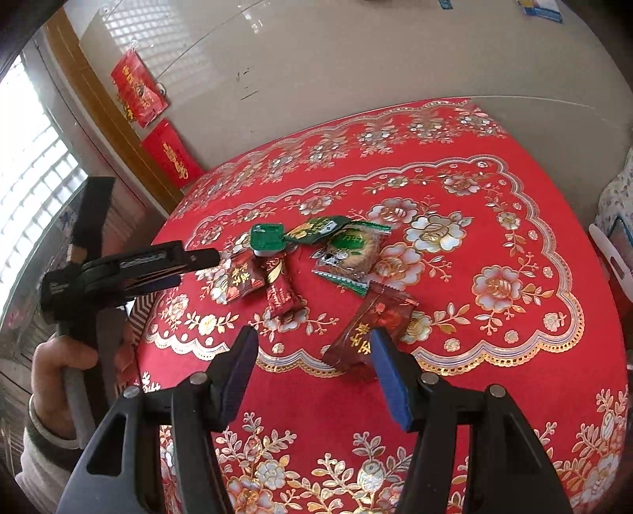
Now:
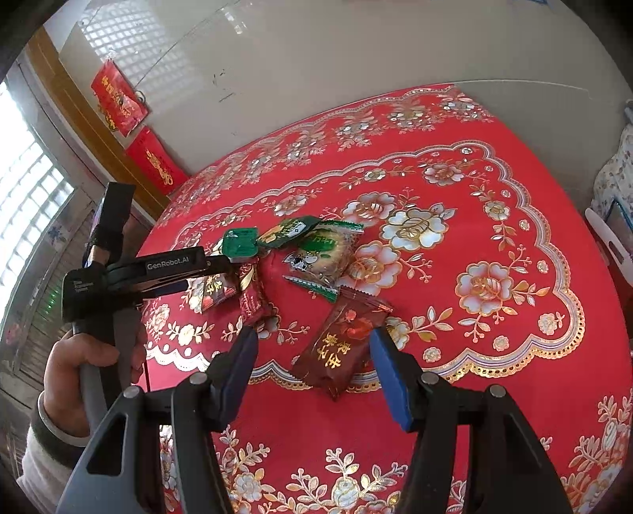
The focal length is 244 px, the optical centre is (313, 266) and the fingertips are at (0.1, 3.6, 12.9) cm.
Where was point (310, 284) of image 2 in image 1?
[340, 279]
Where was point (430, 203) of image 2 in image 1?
[449, 211]
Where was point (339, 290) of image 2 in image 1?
[369, 285]
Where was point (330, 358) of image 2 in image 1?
[363, 345]
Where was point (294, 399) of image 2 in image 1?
[324, 386]
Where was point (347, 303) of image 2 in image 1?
[377, 297]
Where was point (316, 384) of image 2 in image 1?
[348, 370]
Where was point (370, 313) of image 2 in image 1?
[398, 306]
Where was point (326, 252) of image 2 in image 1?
[356, 250]
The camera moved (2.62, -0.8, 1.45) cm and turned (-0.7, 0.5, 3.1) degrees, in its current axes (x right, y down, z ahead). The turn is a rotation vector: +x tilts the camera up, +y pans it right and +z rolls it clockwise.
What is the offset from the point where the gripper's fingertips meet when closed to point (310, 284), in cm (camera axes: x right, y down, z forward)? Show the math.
In image 1: (340, 279)
Lens distortion: small
Corrected for the turn = (340, 279) rotated by (0.7, -0.5, -3.1) degrees = (338, 275)
Parallax in x = 338 − 310 = 28 px
Pixels from centre = 338 − 313 = 25 px
Depth = (focal length × move right − pixels from centre × move ahead) ÷ parallax = (244 × 2.62 − 25 × 1.45) ÷ 28 = (639.28 − 36.25) ÷ 28 = 603.03 ÷ 28 = 21.5 cm
Right of the camera = (x − centre x) × depth ÷ focal length = (310 − 313) × 21.5 ÷ 244 = -0.3 cm
Down from the camera = (y − centre y) × depth ÷ focal length = (284 − 266) × 21.5 ÷ 244 = 1.6 cm
Offset = (right, down, depth) − fingertips = (-0.3, 1.6, 21.5) − (0.1, 3.6, 12.9) = (-0.4, -2.0, 8.6) cm
Would closing now pinch that exact spot? no
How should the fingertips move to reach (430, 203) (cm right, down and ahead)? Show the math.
In image 1: (449, 211)
Lens distortion: too large to triangulate
Estimated depth ≈ 22.0 cm
Right of the camera ≈ 11.7 cm
Down from the camera ≈ -6.4 cm
Offset = (right, down, depth) − fingertips = (11.7, -6.4, 22.0) − (0.1, 3.6, 12.9) = (11.6, -10.0, 9.1) cm
Would closing now pinch that exact spot? no
